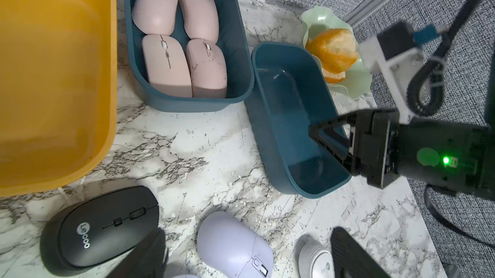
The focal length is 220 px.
Give your best guess for how wide the black mouse near column 94, row 229 is. Use meters. Answer in JSON.
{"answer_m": 0.055}
Looking at this picture, how long is the white mouse near column 232, row 250 (meters)? Answer in JSON.
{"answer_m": 0.105}
depth check: the black mouse near column 94, row 229 vs the white mouse near column 232, row 250, which is farther
Answer in JSON.
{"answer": "white mouse"}
If I'm looking through this camera, how far away is the yellow tub (meters)? Answer in JSON.
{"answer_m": 0.232}
